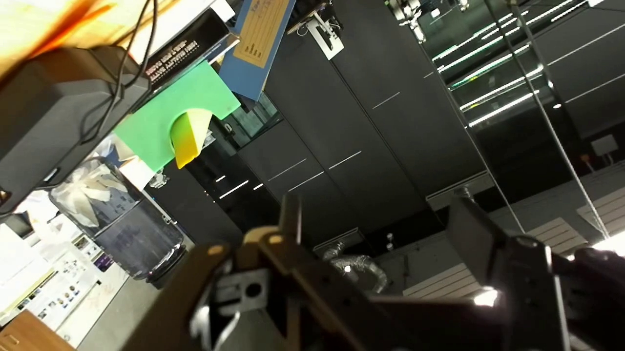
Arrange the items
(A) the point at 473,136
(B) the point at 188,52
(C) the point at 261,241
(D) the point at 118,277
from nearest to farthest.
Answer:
(C) the point at 261,241, (B) the point at 188,52, (D) the point at 118,277, (A) the point at 473,136

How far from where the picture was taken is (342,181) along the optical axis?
5883mm

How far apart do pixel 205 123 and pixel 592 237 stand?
4.922 m

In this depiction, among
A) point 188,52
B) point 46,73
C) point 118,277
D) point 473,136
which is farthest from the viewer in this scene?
point 473,136

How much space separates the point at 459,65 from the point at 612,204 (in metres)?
2.457

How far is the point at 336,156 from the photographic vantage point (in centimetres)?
571.9

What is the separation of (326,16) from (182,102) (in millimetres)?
4880

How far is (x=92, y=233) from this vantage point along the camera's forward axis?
1.649 feet

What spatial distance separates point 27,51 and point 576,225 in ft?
17.667

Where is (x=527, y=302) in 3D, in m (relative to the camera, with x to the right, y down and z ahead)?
(0.051, 0.030, 0.085)

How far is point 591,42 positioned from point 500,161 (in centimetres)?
179.4

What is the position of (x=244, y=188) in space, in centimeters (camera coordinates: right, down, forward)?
(-118.2, 23.4, 621.1)

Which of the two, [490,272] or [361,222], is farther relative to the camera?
[361,222]

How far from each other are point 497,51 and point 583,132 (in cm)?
162.2

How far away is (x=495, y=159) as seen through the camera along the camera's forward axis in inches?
207.55

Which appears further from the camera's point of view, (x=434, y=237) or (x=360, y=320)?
(x=434, y=237)

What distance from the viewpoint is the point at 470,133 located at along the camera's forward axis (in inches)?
204.09

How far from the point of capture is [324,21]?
16.046 ft

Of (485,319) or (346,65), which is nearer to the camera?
(485,319)

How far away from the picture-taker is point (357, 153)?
18.484 feet

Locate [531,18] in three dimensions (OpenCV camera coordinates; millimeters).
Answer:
(2697, -1945, 4425)

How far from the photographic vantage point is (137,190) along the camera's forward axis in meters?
0.544

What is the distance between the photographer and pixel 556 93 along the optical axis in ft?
15.413
